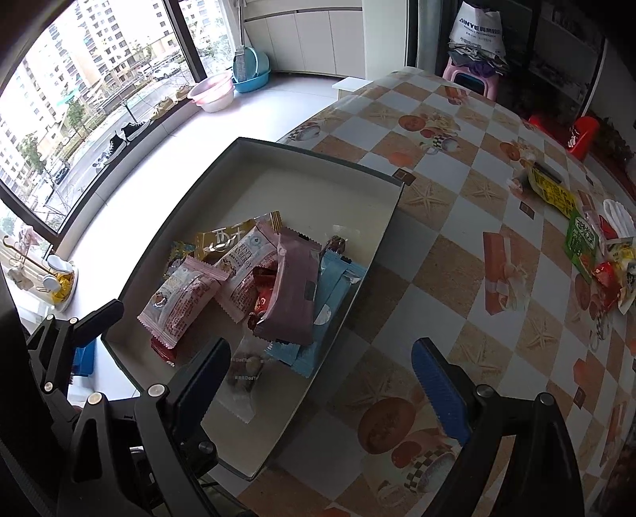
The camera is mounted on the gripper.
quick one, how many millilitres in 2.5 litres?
2.5 litres is 2500 millilitres.
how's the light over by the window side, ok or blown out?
It's very bright there, with the floor and the view outside close to washed out.
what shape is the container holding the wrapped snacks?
Rectangular, shallow, with rounded corners
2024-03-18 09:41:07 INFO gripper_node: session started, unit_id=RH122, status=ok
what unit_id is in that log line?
The unit_id is RH122.
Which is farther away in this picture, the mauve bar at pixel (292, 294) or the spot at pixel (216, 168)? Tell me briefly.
The spot at pixel (216, 168) is further away.
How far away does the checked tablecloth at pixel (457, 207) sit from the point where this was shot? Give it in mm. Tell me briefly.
About 237 mm.
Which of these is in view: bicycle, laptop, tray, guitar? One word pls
Tray
